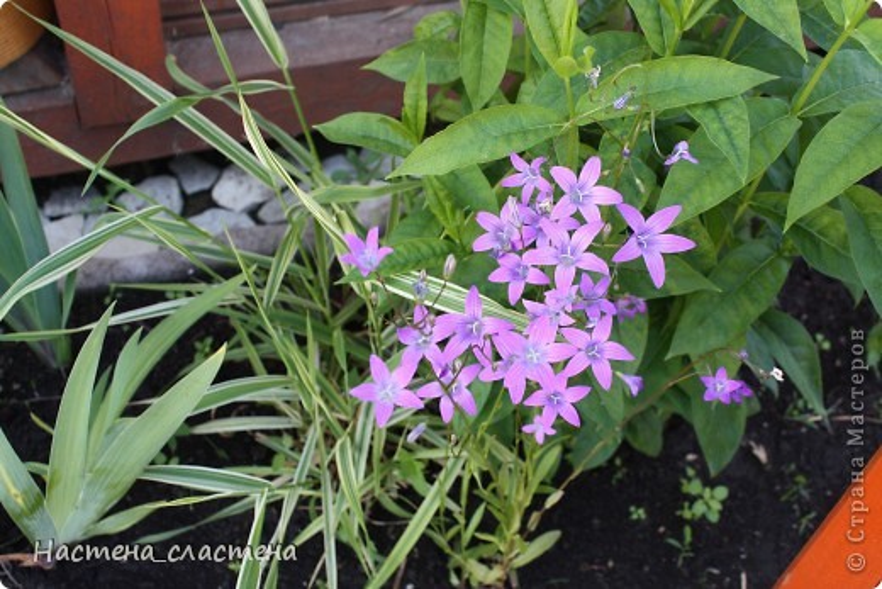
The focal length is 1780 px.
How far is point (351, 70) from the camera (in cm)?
116.1
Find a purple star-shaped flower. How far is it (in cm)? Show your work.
Location: (652, 240)
Edges: (628, 204), (660, 287)
Apparent size = √((660 - 628)² + (287 - 204)²) = 89 px
Actual size ≈ 3.9 cm
Distance from the camera = focal length · actual size / apparent size = 1780 · 3.9 / 89 = 78.0 cm
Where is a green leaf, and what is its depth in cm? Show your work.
Location: (73, 428)
Edges: (55, 520), (107, 309)
Apparent size = √((107 - 55)² + (520 - 309)²) = 217 px
Actual size ≈ 10.8 cm
Distance from the camera = focal length · actual size / apparent size = 1780 · 10.8 / 217 = 88.6 cm
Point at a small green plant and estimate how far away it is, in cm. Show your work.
Location: (701, 498)
Edges: (686, 469), (718, 521)
Apparent size = √((718 - 686)² + (521 - 469)²) = 61 px
Actual size ≈ 3.7 cm
Distance from the camera = focal length · actual size / apparent size = 1780 · 3.7 / 61 = 108.0 cm
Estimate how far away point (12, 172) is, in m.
0.981
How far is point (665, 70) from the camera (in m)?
0.799
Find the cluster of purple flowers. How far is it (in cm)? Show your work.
Location: (552, 314)
Edges: (375, 413), (677, 206)
Apparent size = √((677 - 375)² + (413 - 206)²) = 366 px
Actual size ≈ 16.2 cm
Distance from the camera = focal length · actual size / apparent size = 1780 · 16.2 / 366 = 78.8 cm
